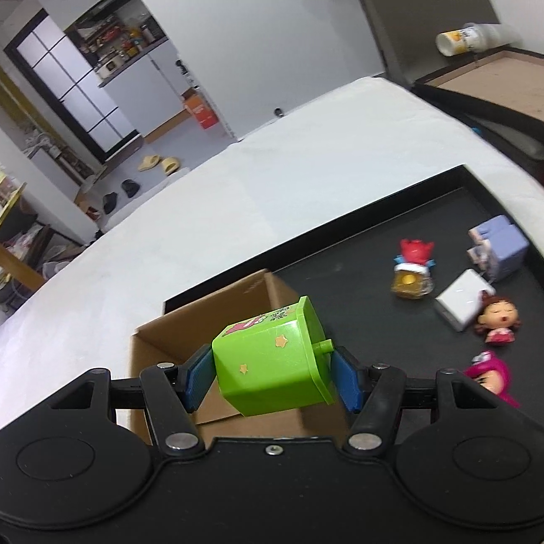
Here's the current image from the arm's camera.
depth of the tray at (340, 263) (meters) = 0.32
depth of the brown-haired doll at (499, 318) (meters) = 0.20
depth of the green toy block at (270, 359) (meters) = 0.12
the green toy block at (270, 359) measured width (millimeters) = 48
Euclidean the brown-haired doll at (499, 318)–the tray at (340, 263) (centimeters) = 17
